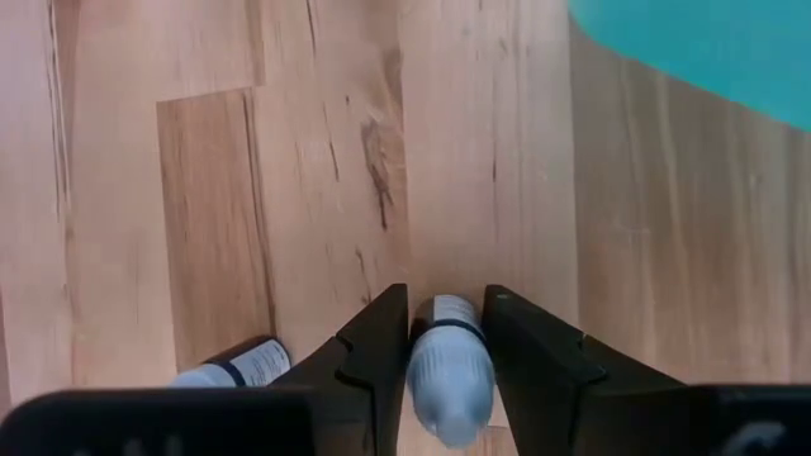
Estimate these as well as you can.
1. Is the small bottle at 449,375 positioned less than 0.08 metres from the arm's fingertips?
Yes.
